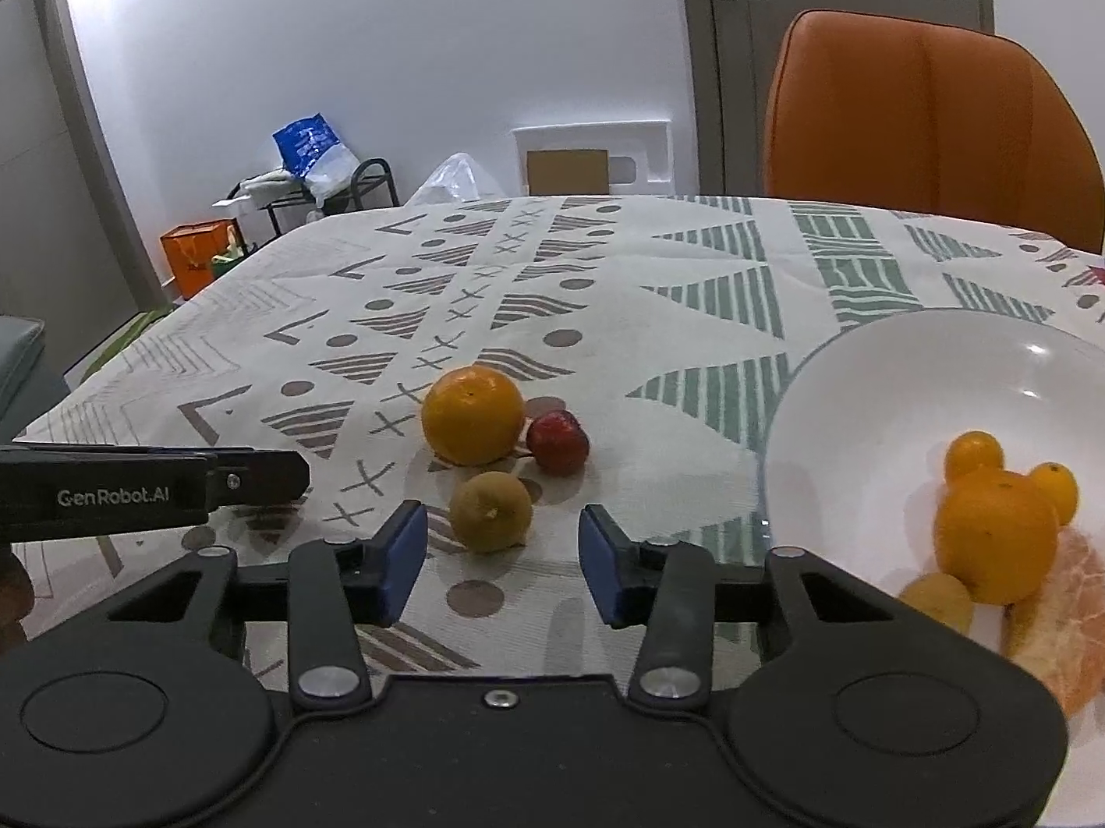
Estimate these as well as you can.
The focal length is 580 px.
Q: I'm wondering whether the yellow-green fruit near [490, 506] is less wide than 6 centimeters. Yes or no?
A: yes
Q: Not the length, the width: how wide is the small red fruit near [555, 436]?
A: 2.0 centimeters
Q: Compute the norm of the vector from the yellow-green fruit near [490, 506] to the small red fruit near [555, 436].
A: 3.9 centimeters
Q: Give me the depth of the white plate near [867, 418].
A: 18.1 centimeters
